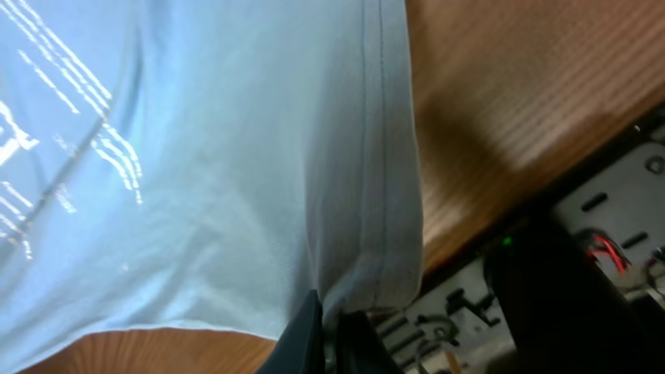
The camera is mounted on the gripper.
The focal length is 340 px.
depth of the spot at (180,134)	26.1 centimetres
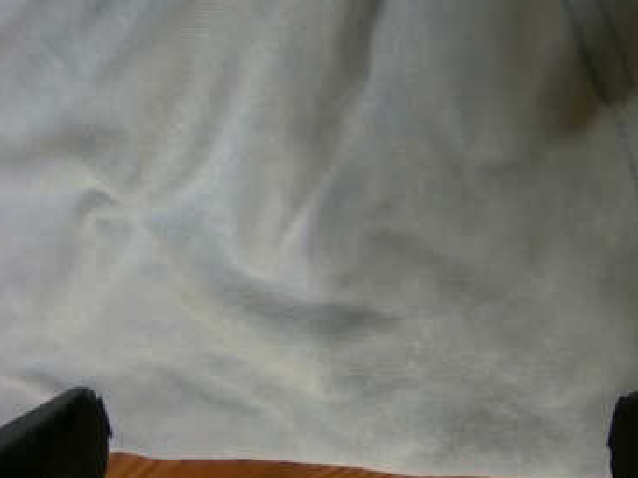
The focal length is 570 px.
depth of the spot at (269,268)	18.0 centimetres
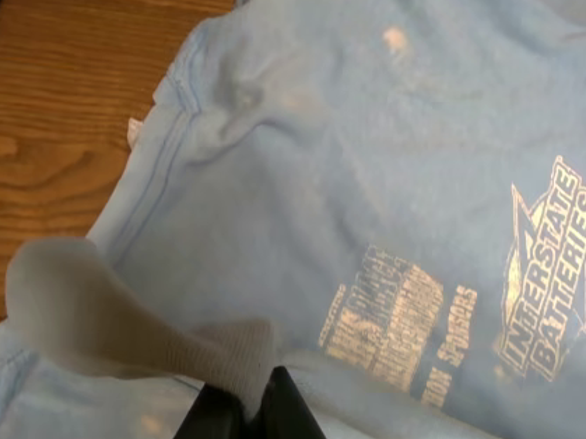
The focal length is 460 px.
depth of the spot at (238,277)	23.8 centimetres
